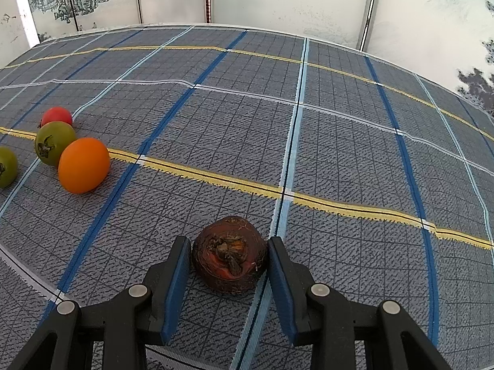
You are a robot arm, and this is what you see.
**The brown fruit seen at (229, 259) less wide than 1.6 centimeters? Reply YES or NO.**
NO

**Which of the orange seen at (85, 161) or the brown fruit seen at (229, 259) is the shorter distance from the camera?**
brown fruit

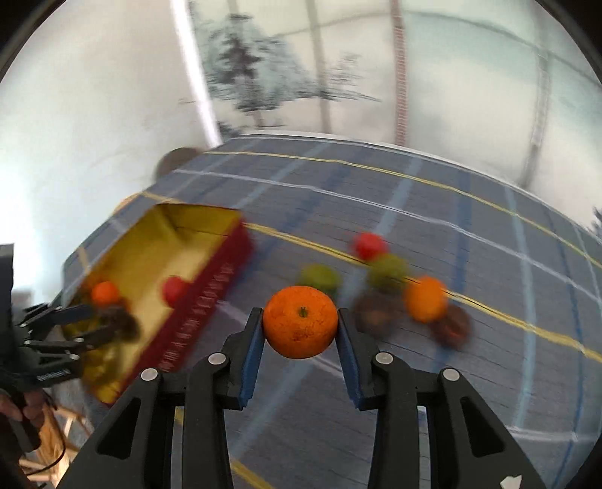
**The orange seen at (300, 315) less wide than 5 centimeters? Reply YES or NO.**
YES

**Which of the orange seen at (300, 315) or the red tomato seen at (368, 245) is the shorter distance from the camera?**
orange

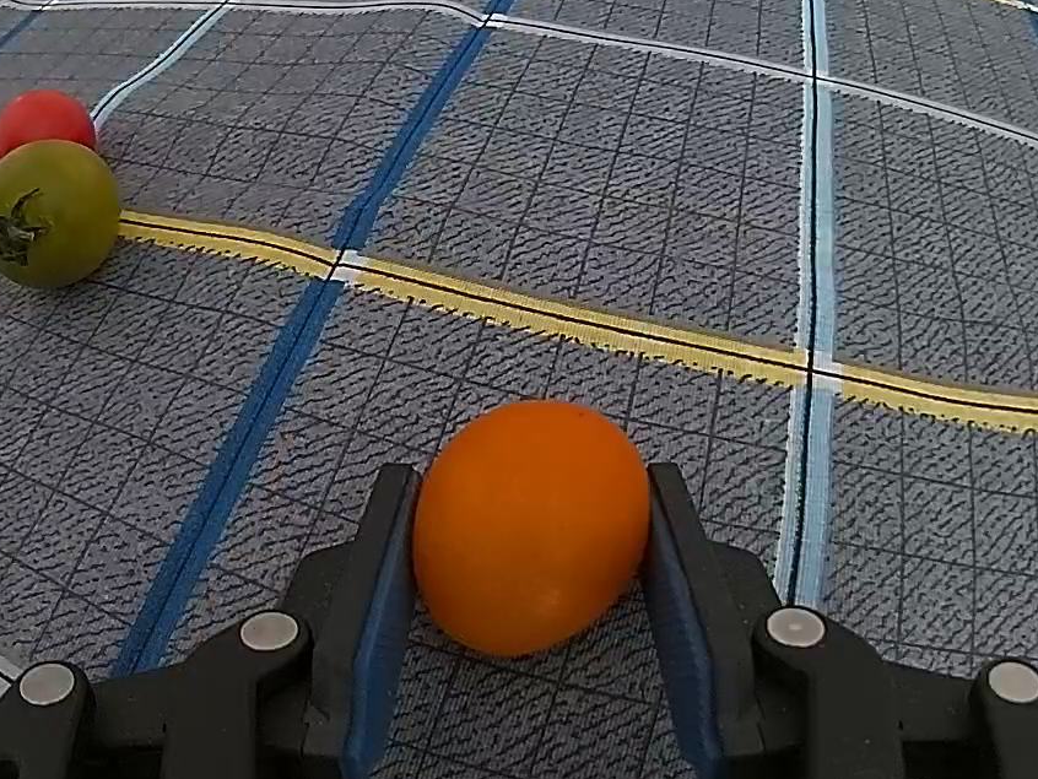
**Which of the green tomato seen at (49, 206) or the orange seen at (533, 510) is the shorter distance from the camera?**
orange

